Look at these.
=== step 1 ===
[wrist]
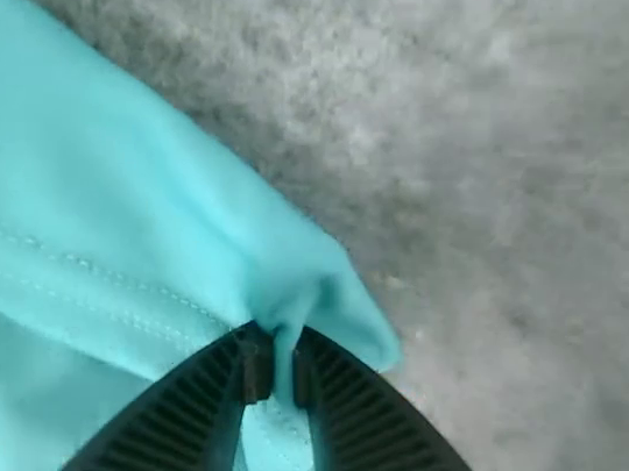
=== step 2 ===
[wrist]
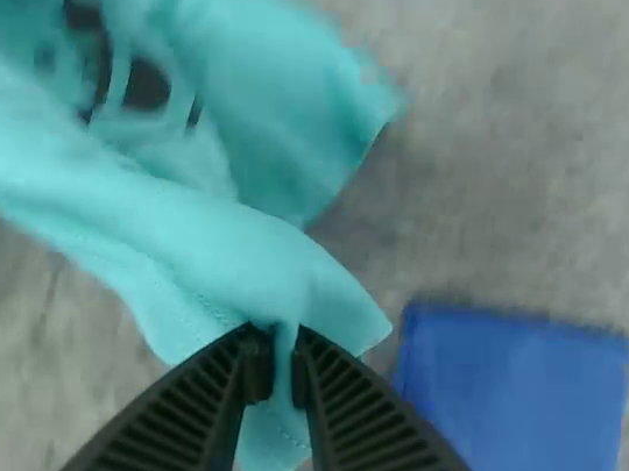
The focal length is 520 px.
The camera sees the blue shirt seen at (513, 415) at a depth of 11 inches.
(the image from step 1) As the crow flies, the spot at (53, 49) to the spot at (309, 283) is 3 inches.
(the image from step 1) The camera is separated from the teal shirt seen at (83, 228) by 5 inches.
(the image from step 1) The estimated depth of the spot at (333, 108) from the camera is 5 inches.
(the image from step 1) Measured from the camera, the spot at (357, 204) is 5 inches away.
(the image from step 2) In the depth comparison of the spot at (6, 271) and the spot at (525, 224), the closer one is the spot at (6, 271).
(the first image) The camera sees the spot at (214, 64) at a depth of 4 inches.
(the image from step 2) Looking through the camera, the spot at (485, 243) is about 12 inches away.
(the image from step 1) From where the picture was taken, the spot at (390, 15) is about 4 inches away.
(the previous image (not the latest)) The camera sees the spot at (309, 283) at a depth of 5 inches.
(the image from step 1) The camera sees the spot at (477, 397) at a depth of 6 inches.
